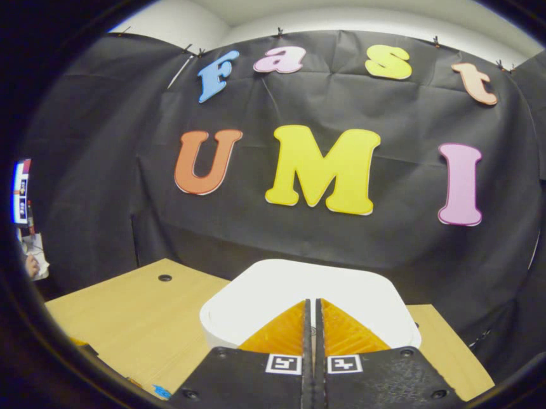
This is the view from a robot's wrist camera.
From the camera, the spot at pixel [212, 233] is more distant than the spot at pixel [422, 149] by 26.2 cm.
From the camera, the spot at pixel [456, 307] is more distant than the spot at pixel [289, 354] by 33.3 cm.
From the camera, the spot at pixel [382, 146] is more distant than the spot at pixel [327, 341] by 44.8 cm.
